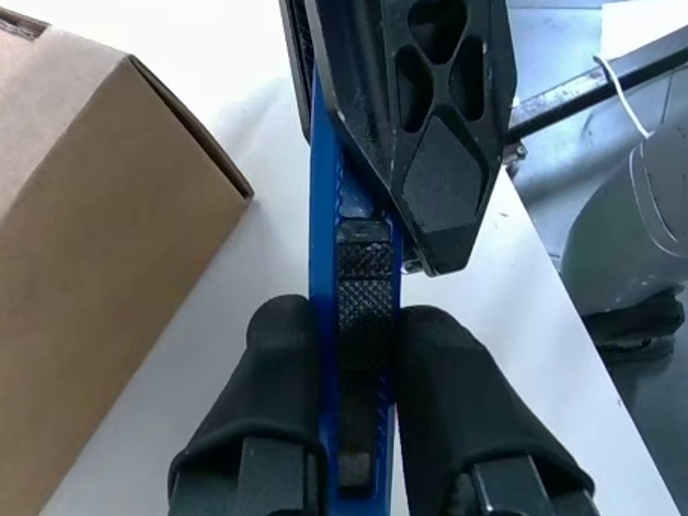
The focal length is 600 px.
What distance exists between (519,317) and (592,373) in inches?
0.87

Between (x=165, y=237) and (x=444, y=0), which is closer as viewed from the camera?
(x=444, y=0)

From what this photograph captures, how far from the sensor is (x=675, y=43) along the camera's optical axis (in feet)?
2.893

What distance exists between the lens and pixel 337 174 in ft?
0.290

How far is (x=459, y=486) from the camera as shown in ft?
0.199

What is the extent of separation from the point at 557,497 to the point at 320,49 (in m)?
0.064

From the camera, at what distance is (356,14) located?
82 millimetres

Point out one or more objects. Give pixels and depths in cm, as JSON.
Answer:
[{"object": "blue cutter", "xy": [352, 382], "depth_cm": 8.9}]

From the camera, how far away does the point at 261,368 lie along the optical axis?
2.88 inches

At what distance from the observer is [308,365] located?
7.5 centimetres

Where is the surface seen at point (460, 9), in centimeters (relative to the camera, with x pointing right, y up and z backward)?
(1.6, 3.4, -8.4)

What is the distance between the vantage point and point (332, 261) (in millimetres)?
88

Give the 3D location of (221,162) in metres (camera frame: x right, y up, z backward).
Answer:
(-0.034, 0.027, -0.166)

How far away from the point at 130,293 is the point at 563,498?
121mm

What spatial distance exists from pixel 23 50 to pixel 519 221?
0.131m

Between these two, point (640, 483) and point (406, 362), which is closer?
point (406, 362)

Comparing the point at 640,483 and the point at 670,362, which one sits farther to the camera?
the point at 670,362

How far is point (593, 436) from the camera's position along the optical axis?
0.456 feet
